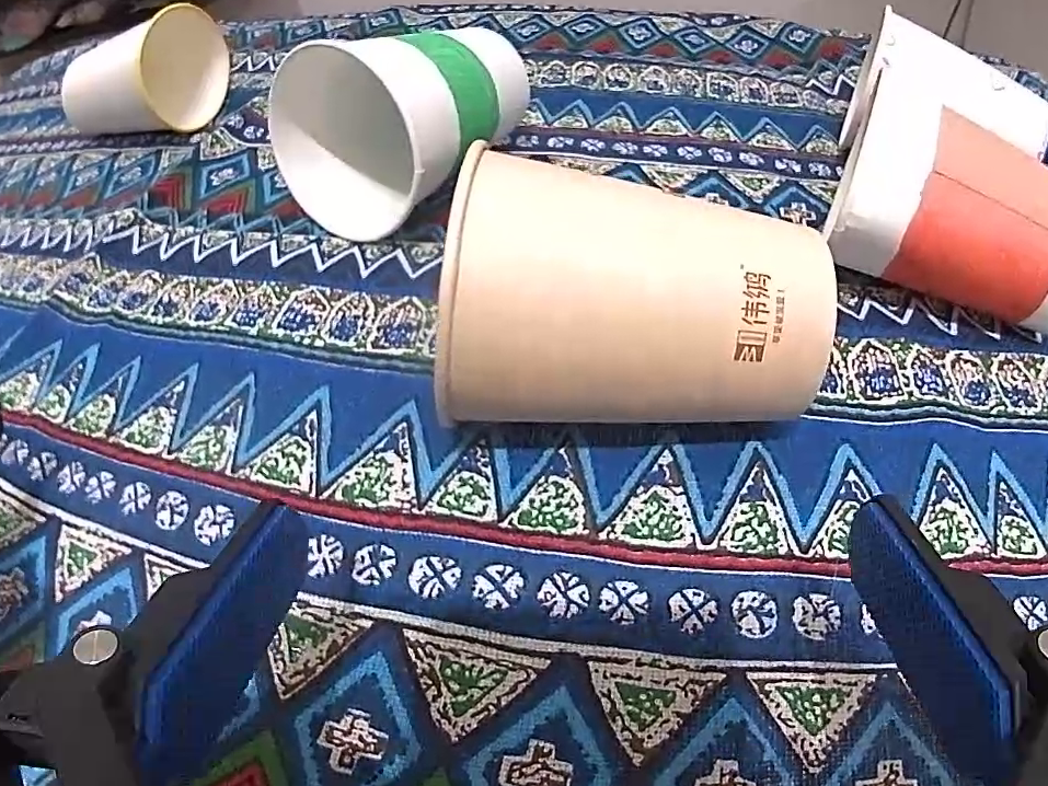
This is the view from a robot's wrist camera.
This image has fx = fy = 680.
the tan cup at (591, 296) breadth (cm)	5.4
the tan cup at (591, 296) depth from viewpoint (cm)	13.9
